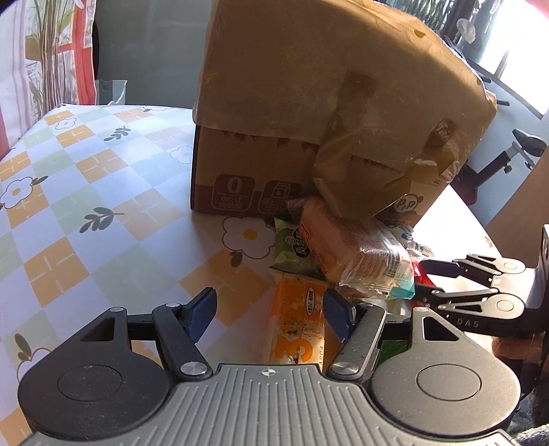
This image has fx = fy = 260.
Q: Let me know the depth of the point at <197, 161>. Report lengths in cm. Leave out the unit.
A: 20.3
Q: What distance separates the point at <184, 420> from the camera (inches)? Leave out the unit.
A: 1.6
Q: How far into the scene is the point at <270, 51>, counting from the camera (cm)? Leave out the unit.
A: 13.9
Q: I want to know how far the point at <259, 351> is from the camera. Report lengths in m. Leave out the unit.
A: 0.177
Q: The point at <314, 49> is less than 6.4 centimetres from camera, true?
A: nope
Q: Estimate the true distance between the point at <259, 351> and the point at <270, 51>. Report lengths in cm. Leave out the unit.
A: 21.2
